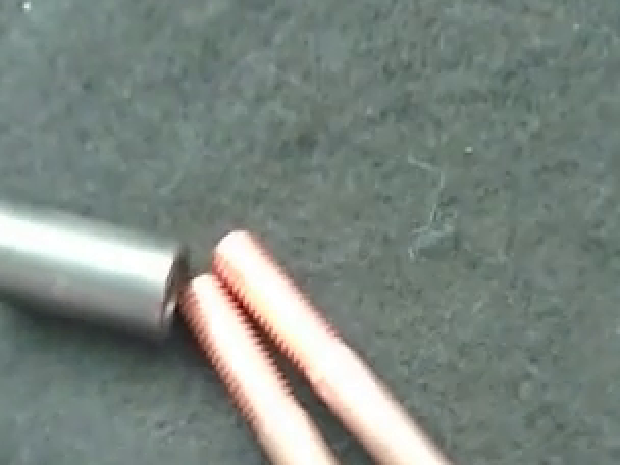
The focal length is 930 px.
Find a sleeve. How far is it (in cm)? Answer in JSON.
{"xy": [74, 270], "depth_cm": 15.7}
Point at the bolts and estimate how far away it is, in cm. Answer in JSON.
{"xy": [362, 400], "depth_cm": 15.8}
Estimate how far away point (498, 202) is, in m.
0.17
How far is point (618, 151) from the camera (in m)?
0.17
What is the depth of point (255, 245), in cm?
16.6
